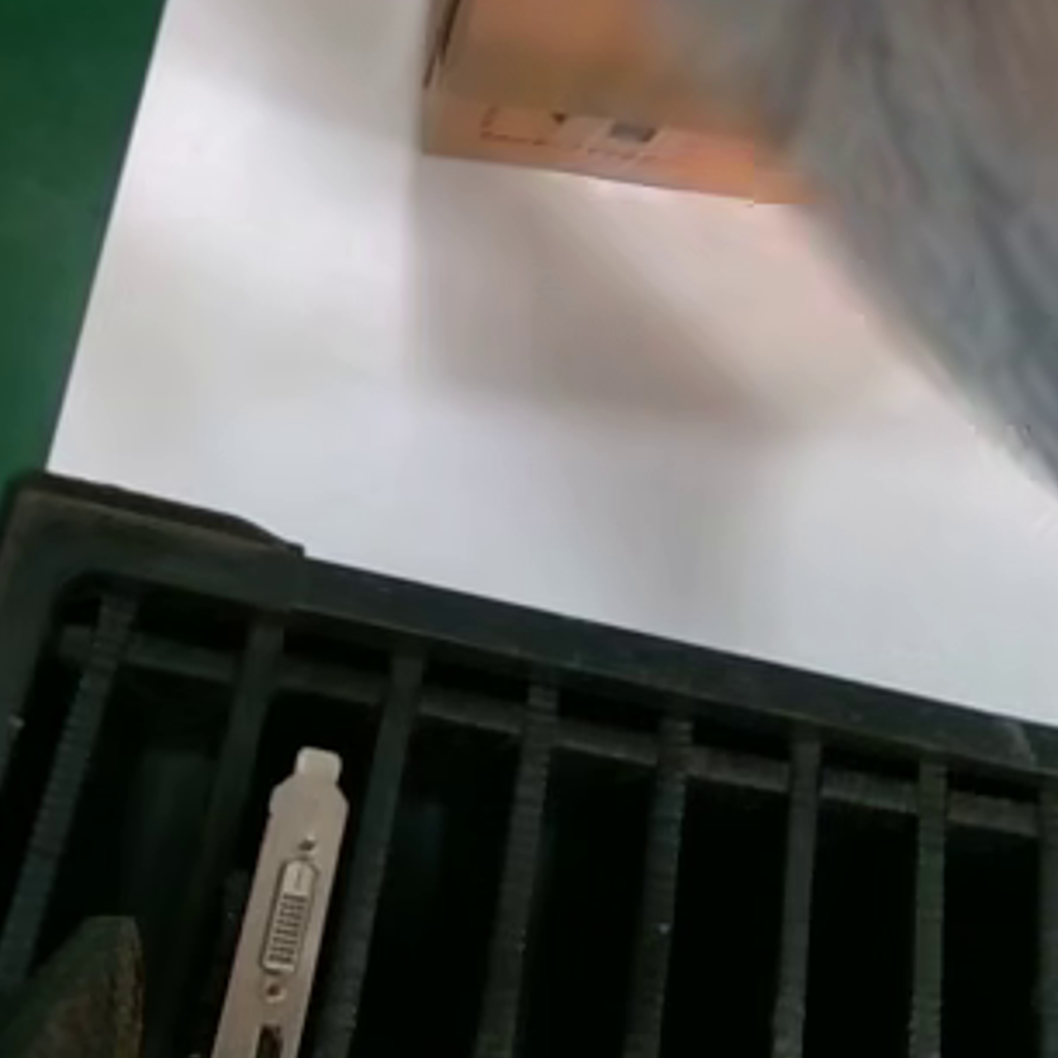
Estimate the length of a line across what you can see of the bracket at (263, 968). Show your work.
Actual span ~ 2.1 cm
Edges: (232, 962), (313, 980)
Span in pixels = sqrt((313 - 232)**2 + (980 - 962)**2) = 83 px
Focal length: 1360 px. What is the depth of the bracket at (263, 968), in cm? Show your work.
Distance = focal length * actual span / span in pixels = 1360 * 2.1 / 83 = 34.4 cm
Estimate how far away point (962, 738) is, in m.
0.38
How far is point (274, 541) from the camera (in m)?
0.36
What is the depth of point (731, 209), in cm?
62.8
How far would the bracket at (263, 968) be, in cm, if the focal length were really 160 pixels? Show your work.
Distance = focal length * actual span / span in pixels = 160 * 2.1 / 83 = 4.0 cm
